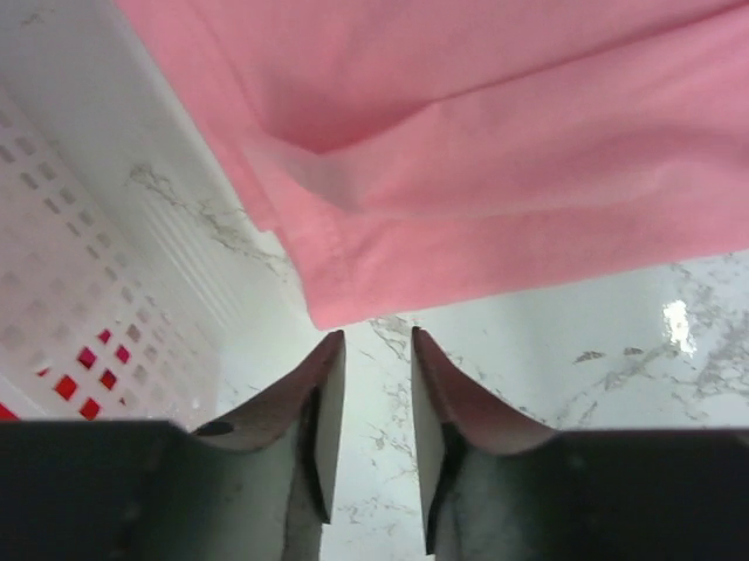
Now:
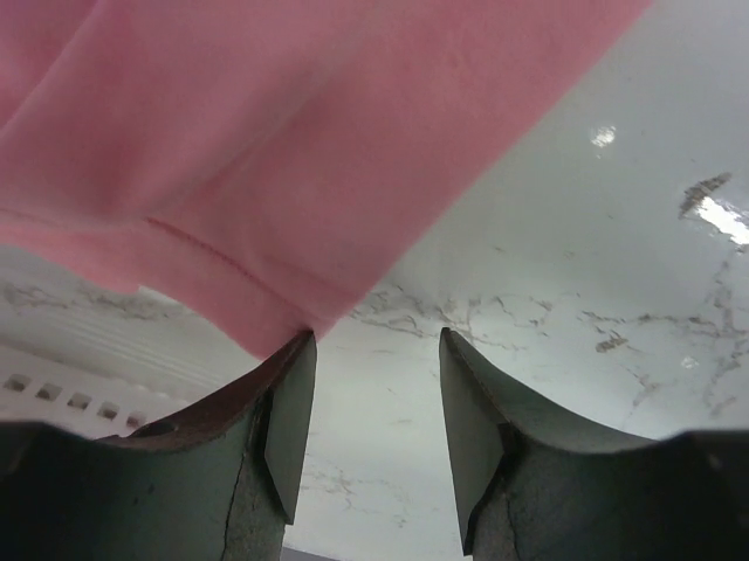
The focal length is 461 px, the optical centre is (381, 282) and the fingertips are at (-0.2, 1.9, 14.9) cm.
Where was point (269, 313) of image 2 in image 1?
[342, 296]
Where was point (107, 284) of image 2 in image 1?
[247, 216]
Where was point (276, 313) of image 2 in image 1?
[346, 298]
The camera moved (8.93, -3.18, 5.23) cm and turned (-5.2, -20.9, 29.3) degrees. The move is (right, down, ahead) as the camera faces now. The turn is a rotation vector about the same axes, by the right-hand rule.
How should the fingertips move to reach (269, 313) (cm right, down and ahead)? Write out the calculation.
In image 1: (342, 296)
Lens distortion: small
Without the rotation = (342, 296) rotated by (5.2, 20.9, -29.3) degrees = (508, 230)
Shift in x = 508 − 269 = 239 px
Pixels from centre = 508 − 381 = 127 px
Depth = (focal length × move right − pixels from centre × move ahead) ÷ shift = (461 × 8.93 − 127 × 5.23) ÷ 239 = (4116.73 − 664.21) ÷ 239 = 3452.52 ÷ 239 = 14.4 cm
Right of the camera = (x − centre x) × depth ÷ focal length = (269 − 381) × 14.4 ÷ 461 = -3.5 cm
Down from the camera = (y − centre y) × depth ÷ focal length = (313 − 282) × 14.4 ÷ 461 = 1.0 cm
From the fingertips = (right, down, depth) − fingertips = (-3.5, 1.0, 14.4) − (-0.2, 1.9, 14.9) = (-3.3, -0.9, -0.5) cm
Between the fingers? maybe
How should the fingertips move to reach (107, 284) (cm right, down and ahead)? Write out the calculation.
In image 1: (247, 216)
Lens distortion: small
Without the rotation = (247, 216) rotated by (5.2, 20.9, -29.3) degrees = (387, 209)
Shift in x = 387 − 107 = 280 px
Pixels from centre = 387 − 381 = 6 px
Depth = (focal length × move right − pixels from centre × move ahead) ÷ shift = (461 × 8.93 − 6 × 5.23) ÷ 280 = (4116.73 − 31.38) ÷ 280 = 4085.35 ÷ 280 = 14.6 cm
Right of the camera = (x − centre x) × depth ÷ focal length = (107 − 381) × 14.6 ÷ 461 = -8.7 cm
Down from the camera = (y − centre y) × depth ÷ focal length = (284 − 282) × 14.6 ÷ 461 = 0.1 cm
From the fingertips = (right, down, depth) − fingertips = (-8.7, 0.1, 14.6) − (-0.2, 1.9, 14.9) = (-8.5, -1.8, -0.3) cm
Between the fingers? no
